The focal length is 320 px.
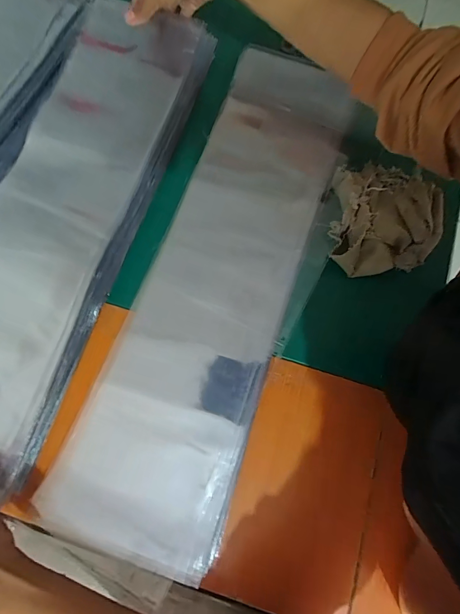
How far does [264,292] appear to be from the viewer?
1.169ft

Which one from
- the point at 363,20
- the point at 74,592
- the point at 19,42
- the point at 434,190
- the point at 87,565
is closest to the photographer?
the point at 74,592

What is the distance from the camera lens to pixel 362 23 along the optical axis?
32.3 centimetres

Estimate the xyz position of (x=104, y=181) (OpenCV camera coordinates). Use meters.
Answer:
(-0.137, -0.136, 0.348)

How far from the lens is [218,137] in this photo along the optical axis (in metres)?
0.385

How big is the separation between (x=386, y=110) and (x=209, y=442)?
0.346 m

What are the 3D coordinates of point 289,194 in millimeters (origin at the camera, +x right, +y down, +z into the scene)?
(69, -132, 384)

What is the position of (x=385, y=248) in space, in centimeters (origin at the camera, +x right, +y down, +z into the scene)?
(16.2, -6.1, 34.6)

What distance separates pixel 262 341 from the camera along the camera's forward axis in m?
0.348

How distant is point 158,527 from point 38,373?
7.15 inches

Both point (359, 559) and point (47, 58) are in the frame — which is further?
point (47, 58)

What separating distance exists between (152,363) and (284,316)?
0.149 metres

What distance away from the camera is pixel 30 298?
310 millimetres

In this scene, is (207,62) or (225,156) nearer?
(225,156)

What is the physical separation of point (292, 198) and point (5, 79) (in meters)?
0.395

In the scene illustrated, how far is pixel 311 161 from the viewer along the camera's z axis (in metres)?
0.389

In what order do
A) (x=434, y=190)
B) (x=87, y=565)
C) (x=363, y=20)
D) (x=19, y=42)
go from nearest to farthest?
1. (x=87, y=565)
2. (x=363, y=20)
3. (x=434, y=190)
4. (x=19, y=42)

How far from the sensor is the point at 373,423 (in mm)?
340

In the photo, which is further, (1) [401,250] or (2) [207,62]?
(2) [207,62]

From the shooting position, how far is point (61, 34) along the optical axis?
1.333 feet

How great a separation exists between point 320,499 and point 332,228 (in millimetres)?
283

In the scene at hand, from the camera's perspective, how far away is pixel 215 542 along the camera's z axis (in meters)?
0.285

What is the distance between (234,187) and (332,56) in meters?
0.173
